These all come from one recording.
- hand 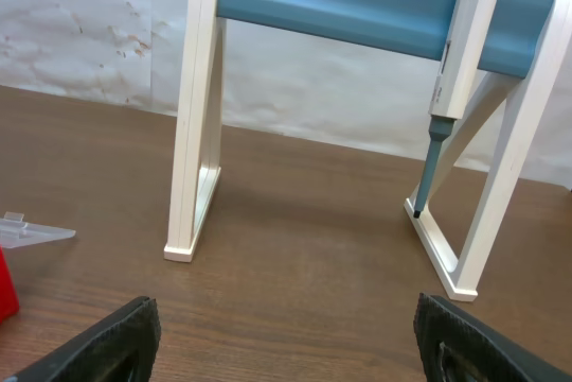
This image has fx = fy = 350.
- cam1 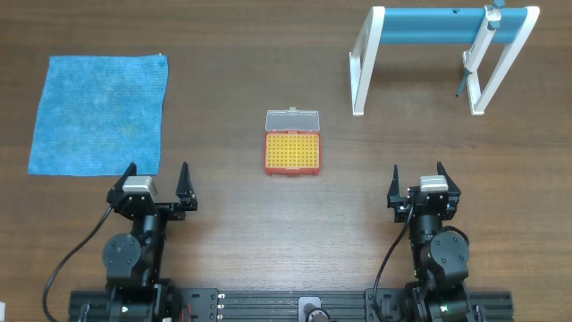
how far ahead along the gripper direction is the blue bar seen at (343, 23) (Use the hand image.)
approximately 23.7 cm
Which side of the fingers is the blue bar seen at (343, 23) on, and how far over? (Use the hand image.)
3.9 cm right
